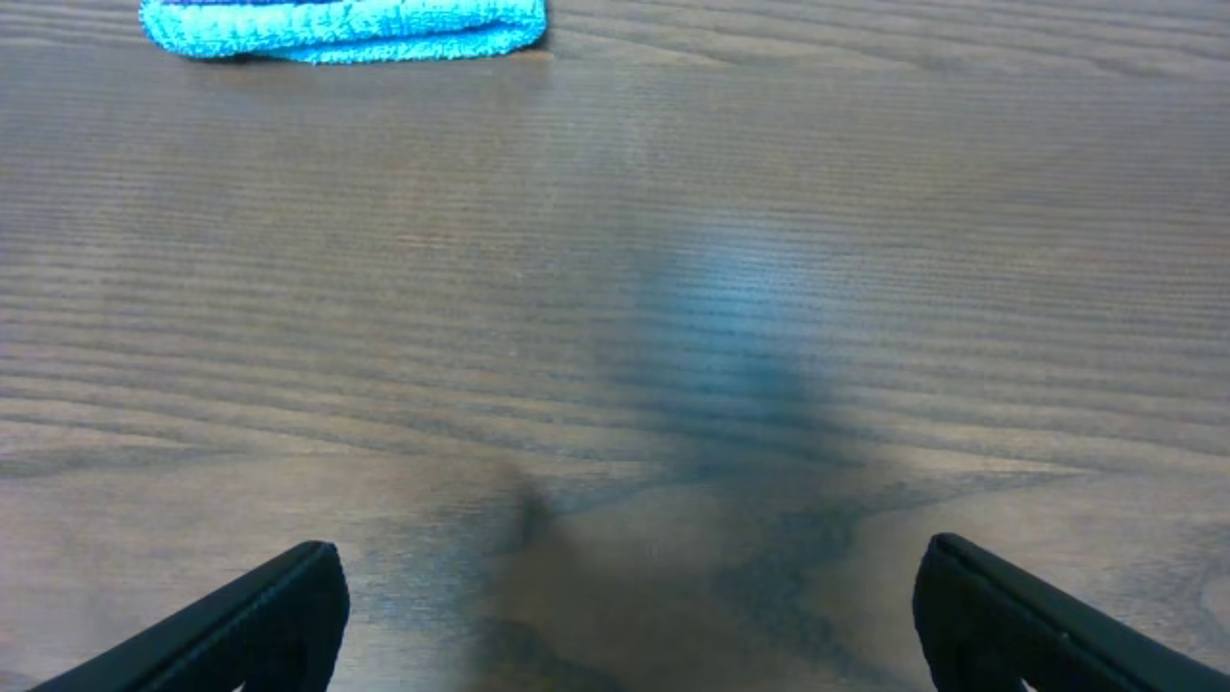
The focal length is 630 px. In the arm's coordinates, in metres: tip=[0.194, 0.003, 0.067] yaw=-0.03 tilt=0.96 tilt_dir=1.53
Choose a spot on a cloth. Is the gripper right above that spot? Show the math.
Cloth: at (310, 29)
Going straight down, the gripper lands at: (607, 620)
Error right in the image ≈ -0.126 m
Error up in the image ≈ 0.216 m
Image right, in the arm's axes = (cos(yaw), sin(yaw)) = (cos(-0.03), sin(-0.03)) = (1.000, -0.030)
Image up, in the arm's axes = (-sin(yaw), cos(yaw)) = (0.030, 1.000)
Move = error right × image right + error up × image up = -0.126 × (1.000, -0.030) + 0.216 × (0.030, 1.000) = (-0.120, 0.220) m
Target = tip + move = (0.194, 0.003) + (-0.120, 0.220) = (0.074, 0.223) m
Length of the move = √((-0.120)² + 0.220²) = 0.251 m
Lined up (within 0.02 m)? 0.251 ≥ 0.02, so no
